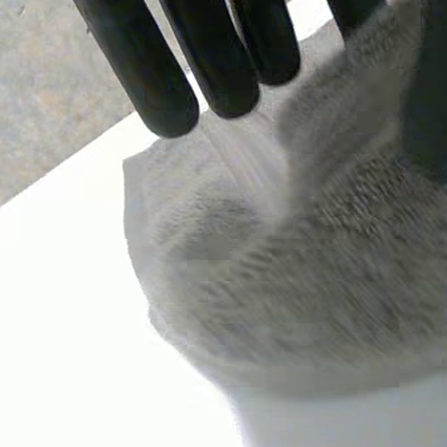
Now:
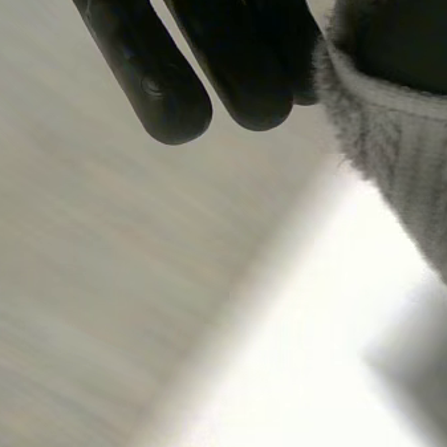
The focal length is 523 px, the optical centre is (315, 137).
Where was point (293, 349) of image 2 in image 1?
[84, 181]
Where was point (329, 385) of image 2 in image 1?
[97, 211]
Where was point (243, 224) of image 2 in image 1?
[85, 61]
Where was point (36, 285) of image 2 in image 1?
out of view
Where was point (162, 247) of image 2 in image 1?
out of view
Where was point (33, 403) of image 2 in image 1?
out of view
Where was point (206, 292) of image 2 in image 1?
[25, 114]
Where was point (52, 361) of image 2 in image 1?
out of view
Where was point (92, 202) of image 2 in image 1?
out of view
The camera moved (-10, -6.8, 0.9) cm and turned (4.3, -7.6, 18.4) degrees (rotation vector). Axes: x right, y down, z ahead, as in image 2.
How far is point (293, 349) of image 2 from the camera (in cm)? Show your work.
Same point in image 1: (84, 181)
Lens distortion: small
Corrected for the turn = (84, 181) rotated by (-4.3, 7.6, -18.4) degrees = (190, 275)
Shift in x = 190 − 293 = -103 px
Pixels from centre = 190 − 315 = -125 px
Depth = (focal length × move right − pixels from centre × move ahead) / shift = (523 × (-10) − (-125) × 0.9) / (-103) = (-5230 − (-112.5)) / (-103) = -5117.5 / (-103) = 49.7 cm
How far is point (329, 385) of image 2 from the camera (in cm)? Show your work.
Same point in image 1: (97, 211)
Lens distortion: small
Corrected for the turn = (97, 211) rotated by (-4.3, 7.6, -18.4) degrees = (210, 300)
Shift in x = 210 − 329 = -119 px
Pixels from centre = 210 − 315 = -105 px
Depth = (focal length × move right − pixels from centre × move ahead) / shift = (523 × (-10) − (-105) × 0.9) / (-119) = (-5230 − (-94.5)) / (-119) = -5135.5 / (-119) = 43.2 cm
